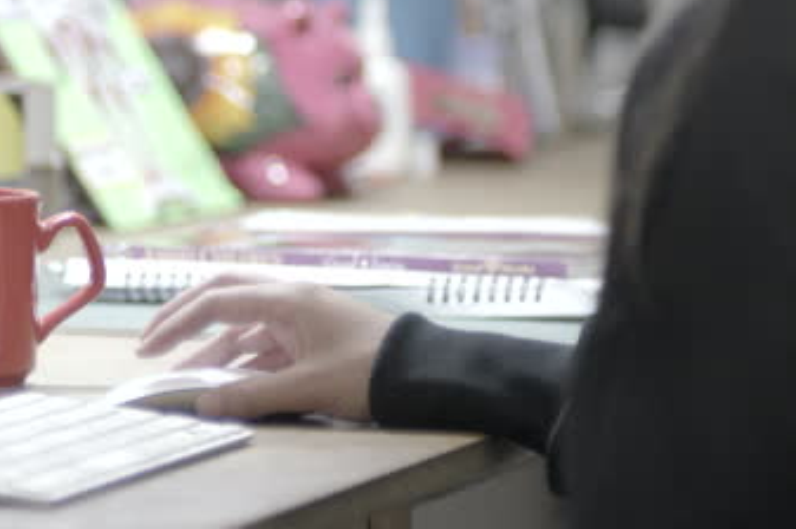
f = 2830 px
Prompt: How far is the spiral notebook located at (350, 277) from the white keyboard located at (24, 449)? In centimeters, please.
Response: 51.2 cm

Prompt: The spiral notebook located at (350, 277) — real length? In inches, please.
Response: 12.7 in

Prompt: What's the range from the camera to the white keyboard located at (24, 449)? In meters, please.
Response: 1.245 m

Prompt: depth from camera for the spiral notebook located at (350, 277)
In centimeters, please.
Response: 172.6 cm

